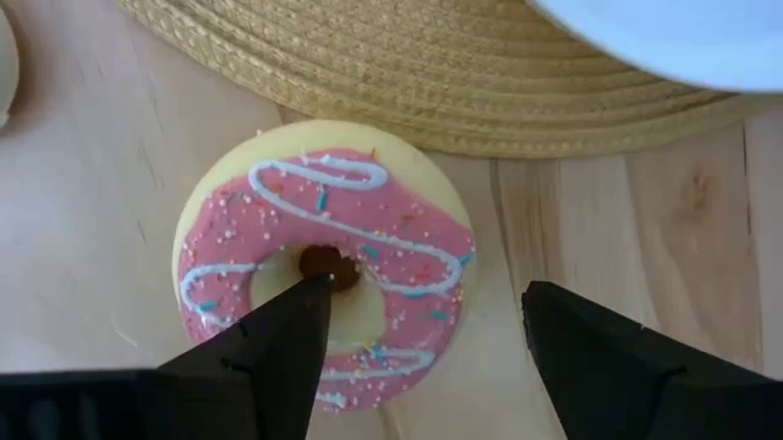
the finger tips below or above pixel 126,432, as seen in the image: Above
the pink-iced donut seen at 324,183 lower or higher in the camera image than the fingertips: Higher
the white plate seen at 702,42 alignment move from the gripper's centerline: Right by 2.6 inches, up by 2.5 inches
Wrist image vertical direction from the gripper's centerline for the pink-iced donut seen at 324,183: Up
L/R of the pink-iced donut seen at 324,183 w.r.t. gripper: Left
